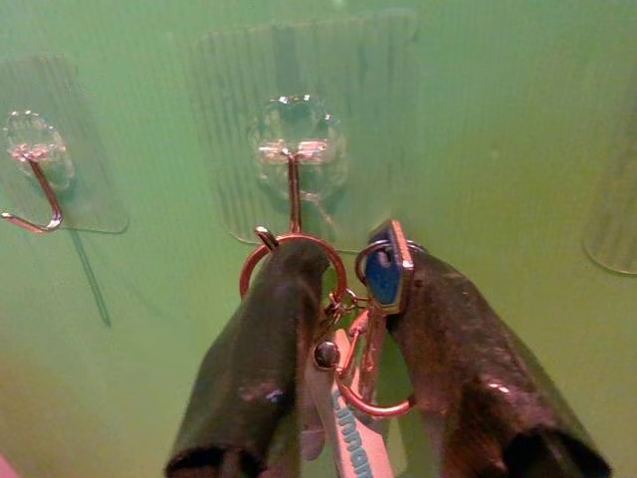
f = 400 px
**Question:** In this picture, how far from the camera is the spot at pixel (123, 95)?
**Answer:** 105mm.

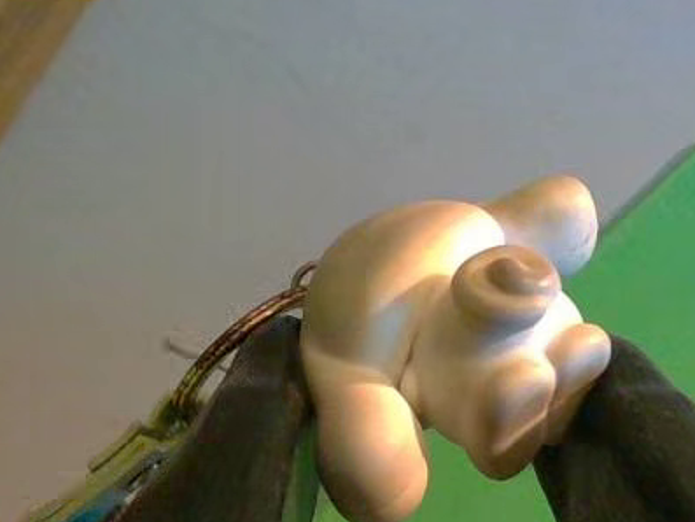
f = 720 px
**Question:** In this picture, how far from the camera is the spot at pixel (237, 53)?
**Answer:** 370mm.

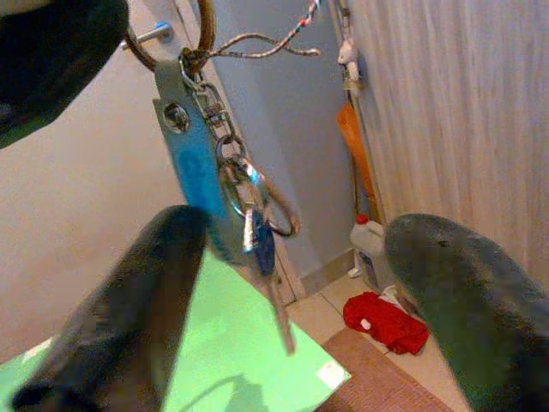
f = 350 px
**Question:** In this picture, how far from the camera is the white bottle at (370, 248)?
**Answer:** 1061mm.

